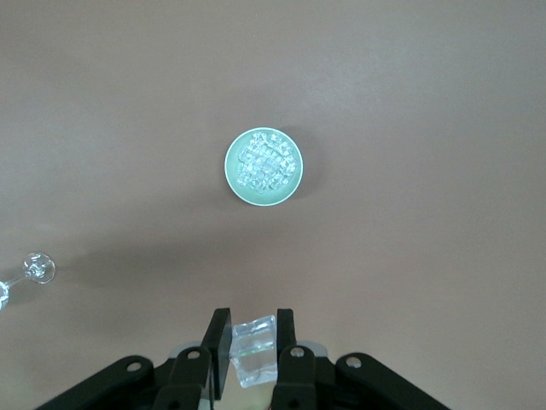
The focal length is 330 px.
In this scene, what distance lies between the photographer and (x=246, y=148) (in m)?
0.582

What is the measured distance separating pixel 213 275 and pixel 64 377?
1.472 feet

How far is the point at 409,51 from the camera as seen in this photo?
1.820 ft

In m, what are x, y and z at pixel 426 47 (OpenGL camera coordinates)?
(0.256, 0.268, -0.552)

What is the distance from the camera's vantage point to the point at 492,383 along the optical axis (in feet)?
2.272

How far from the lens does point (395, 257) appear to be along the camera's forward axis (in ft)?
2.099

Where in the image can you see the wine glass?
(33,270)

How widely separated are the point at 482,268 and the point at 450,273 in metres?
0.060

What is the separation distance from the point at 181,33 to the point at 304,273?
0.495 m

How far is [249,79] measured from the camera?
58.1cm

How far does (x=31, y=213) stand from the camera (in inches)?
26.15

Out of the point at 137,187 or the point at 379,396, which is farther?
the point at 137,187

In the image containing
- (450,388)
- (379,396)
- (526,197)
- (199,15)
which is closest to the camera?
(379,396)

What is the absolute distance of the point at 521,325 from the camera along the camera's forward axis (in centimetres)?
65.8

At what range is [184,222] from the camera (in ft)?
2.129

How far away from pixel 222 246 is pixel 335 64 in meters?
0.396

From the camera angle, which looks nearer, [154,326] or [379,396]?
[379,396]

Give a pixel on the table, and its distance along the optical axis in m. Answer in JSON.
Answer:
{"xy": [426, 102], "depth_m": 0.572}

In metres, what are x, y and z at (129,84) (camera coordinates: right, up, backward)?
(-0.264, 0.220, -0.594)
